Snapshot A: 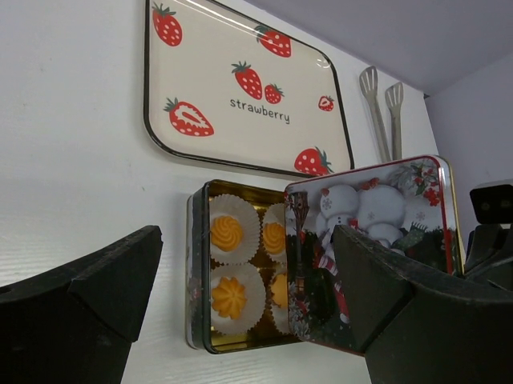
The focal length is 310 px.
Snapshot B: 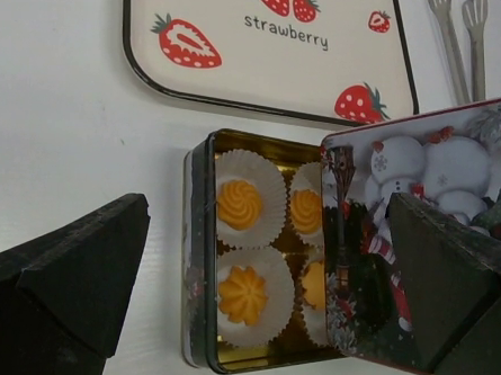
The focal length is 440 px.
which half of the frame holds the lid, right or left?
Right.
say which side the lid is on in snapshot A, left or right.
Right.
